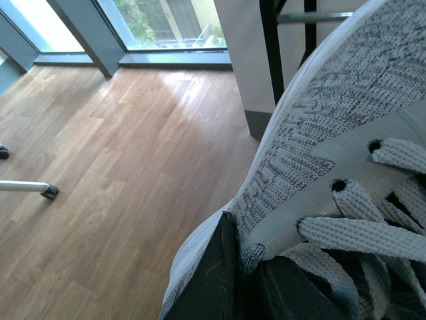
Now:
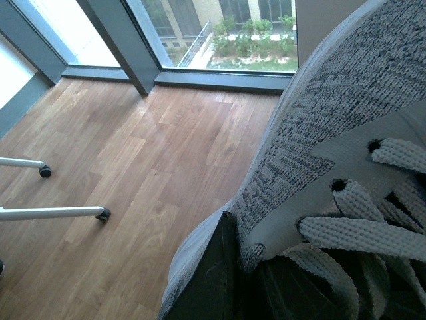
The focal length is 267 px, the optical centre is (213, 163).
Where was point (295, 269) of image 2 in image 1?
on the gripper
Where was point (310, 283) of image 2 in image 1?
on the gripper
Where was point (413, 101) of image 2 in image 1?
on the gripper
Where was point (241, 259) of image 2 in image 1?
on the gripper
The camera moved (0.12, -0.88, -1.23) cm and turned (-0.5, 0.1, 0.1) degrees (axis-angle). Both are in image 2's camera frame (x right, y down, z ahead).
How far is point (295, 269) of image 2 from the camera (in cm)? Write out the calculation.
Same point in image 1: it moves with the camera, so can't triangulate
Depth by eye: about 6.9 cm
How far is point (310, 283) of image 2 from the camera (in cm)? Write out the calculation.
Same point in image 1: it moves with the camera, so can't triangulate
Depth by eye: about 6.6 cm
